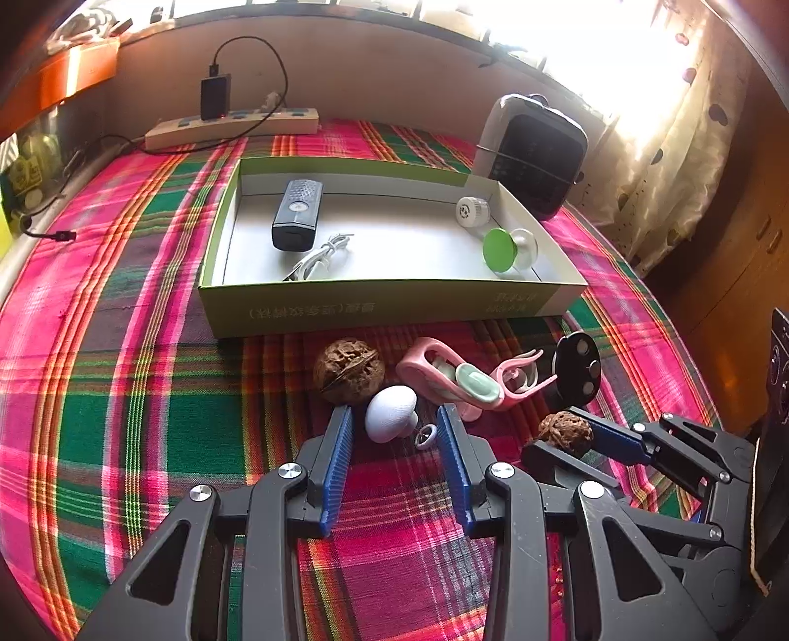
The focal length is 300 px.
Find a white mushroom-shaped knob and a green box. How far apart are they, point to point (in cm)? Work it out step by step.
White mushroom-shaped knob: pixel (390, 417), depth ~ 11.2 cm
Green box: pixel (409, 266), depth ~ 19.9 cm
Difference in the image plane ~ 7.8 cm
Depth difference = 19.9 - 11.2 = 8.7 cm
Total distance = sqrt(difference in the image plane**2 + depth difference**2) = sqrt(7.8**2 + 8.7**2) = 11.7 cm
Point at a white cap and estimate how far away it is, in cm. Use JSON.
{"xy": [472, 212], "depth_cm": 23.5}
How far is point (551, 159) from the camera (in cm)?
24.7
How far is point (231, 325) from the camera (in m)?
0.13
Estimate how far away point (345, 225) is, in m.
0.21
